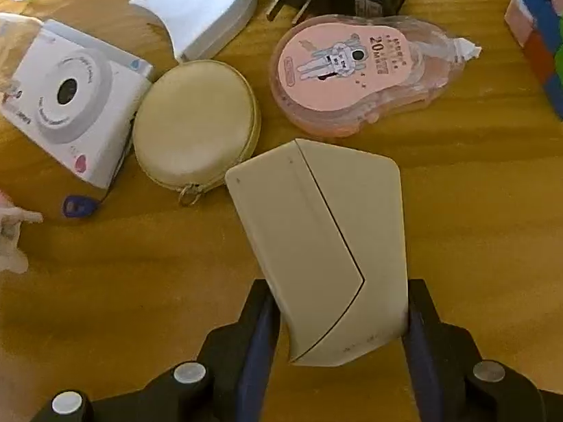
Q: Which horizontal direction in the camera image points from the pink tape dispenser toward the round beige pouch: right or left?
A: left
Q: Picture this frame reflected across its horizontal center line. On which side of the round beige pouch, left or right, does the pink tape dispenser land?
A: right
